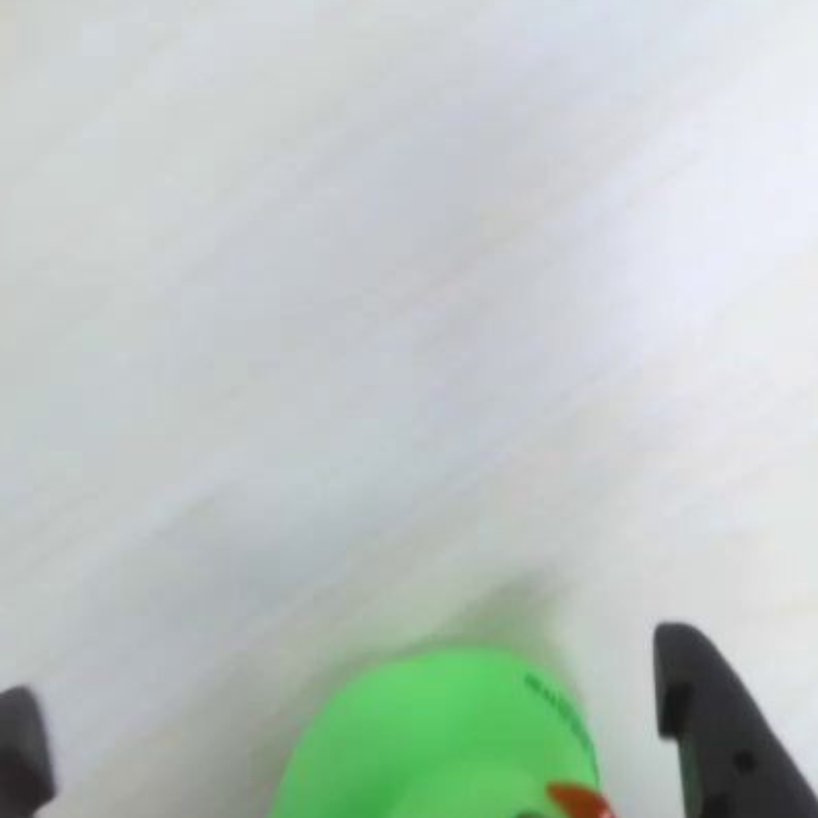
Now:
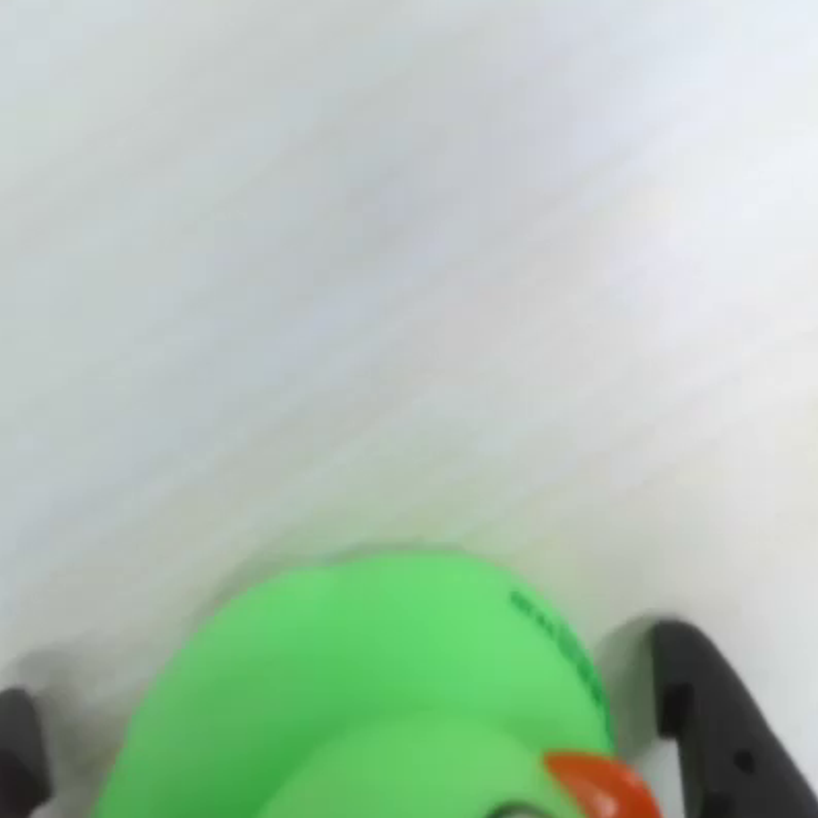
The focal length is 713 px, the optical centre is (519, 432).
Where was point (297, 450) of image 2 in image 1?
[352, 606]
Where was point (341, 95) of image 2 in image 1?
[378, 322]
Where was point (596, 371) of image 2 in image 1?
[589, 531]
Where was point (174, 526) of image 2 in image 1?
[257, 672]
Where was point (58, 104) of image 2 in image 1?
[158, 341]
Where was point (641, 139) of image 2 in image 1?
[618, 341]
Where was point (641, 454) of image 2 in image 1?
[629, 597]
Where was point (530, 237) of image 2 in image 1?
[532, 425]
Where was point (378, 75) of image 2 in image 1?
[406, 304]
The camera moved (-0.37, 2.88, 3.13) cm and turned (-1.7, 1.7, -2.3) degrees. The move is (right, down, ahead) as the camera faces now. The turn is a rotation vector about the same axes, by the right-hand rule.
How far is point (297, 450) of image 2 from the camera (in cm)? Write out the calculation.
Same point in image 1: (352, 606)
Lens distortion: small
Corrected for the turn = (352, 606) rotated by (1.7, -1.7, 2.3) degrees = (324, 578)
Parallax in y = 578 - 450 = 128 px
Pixels from centre = 578 - 432 = 146 px
Depth = (focal length * move down - pixels from centre * move ahead) / parallax = (713 * 2.88 - 146 * 3.13) / 128 = (2053.44 - 456.98) / 128 = 1596.46 / 128 = 12.5 cm
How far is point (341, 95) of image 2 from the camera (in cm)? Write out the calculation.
Same point in image 1: (378, 322)
Lens distortion: small
Corrected for the turn = (378, 322) rotated by (1.7, -1.7, 2.3) degrees = (360, 293)
Parallax in y = 293 - 95 = 198 px
Pixels from centre = 293 - 432 = -139 px
Depth = (focal length * move down - pixels from centre * move ahead) / parallax = (713 * 2.88 - (-139) * 3.13) / 198 = (2053.44 - (-435.07)) / 198 = 2488.51 / 198 = 12.6 cm
